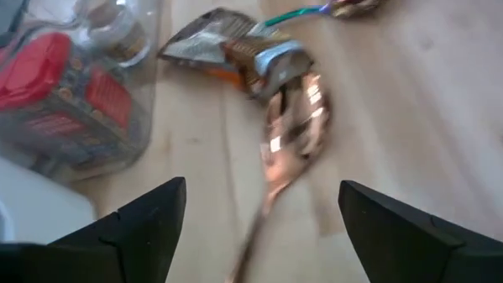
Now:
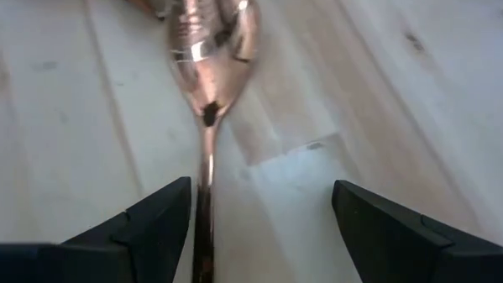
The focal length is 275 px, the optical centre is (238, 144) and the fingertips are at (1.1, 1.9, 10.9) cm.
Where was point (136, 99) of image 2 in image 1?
[244, 170]
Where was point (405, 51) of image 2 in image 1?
[490, 146]
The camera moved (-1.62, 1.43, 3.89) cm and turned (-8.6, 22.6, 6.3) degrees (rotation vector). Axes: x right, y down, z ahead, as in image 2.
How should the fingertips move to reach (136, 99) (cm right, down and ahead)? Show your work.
Match in image 1: (244, 170)
Lens distortion: small
Corrected for the turn = (244, 170) rotated by (8.6, -22.6, -6.3) degrees = (131, 134)
Shift in y = 134 - 99 = 35 px
Pixels from centre = 134 - 144 = -10 px
Depth = (focal length * move down - pixels from centre * move ahead) / shift = (275 * 1.43 - (-10) * 3.89) / 35 = (393.25 - (-38.9)) / 35 = 432.15 / 35 = 12.3 cm
Right of the camera = (x - centre x) * depth / focal length = (136 - 238) * 12.3 / 275 = -4.6 cm
Down from the camera = (y - centre y) * depth / focal length = (99 - 144) * 12.3 / 275 = -2.0 cm
From the fingertips = (right, down, depth) - fingertips = (-4.6, -2.0, 12.3) - (1.1, 1.9, 10.9) = (-5.7, -3.9, 1.4) cm
If I closed now, would that point be between the fingertips? no
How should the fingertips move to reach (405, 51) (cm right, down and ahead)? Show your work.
Match in image 1: (490, 146)
Lens distortion: small
Corrected for the turn = (490, 146) rotated by (8.6, -22.6, -6.3) degrees = (337, 91)
Shift in x = 337 - 405 = -68 px
Pixels from centre = 337 - 238 = 99 px
Depth = (focal length * move right - pixels from centre * move ahead) / shift = (275 * (-1.62) - 99 * 3.89) / (-68) = (-445.5 - 385.11) / (-68) = -830.61 / (-68) = 12.2 cm
Right of the camera = (x - centre x) * depth / focal length = (405 - 238) * 12.2 / 275 = 7.4 cm
Down from the camera = (y - centre y) * depth / focal length = (51 - 144) * 12.2 / 275 = -4.1 cm
From the fingertips = (right, down, depth) - fingertips = (7.4, -4.1, 12.2) - (1.1, 1.9, 10.9) = (6.3, -6.0, 1.3) cm
If I closed now, would that point be between the fingertips? no
